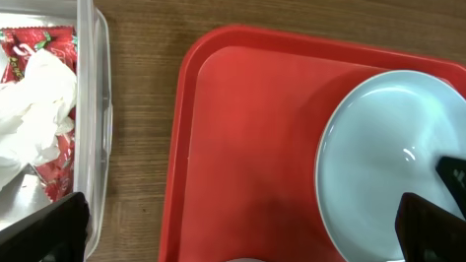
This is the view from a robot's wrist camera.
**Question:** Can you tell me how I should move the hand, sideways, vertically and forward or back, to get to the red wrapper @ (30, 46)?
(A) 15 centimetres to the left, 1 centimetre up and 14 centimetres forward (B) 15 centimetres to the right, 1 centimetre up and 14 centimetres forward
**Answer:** (A) 15 centimetres to the left, 1 centimetre up and 14 centimetres forward

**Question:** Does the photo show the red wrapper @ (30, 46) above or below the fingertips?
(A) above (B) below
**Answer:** (A) above

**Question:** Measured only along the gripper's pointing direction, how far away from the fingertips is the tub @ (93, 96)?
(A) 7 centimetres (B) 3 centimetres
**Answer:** (A) 7 centimetres

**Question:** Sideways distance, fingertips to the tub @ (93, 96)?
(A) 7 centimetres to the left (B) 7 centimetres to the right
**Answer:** (A) 7 centimetres to the left

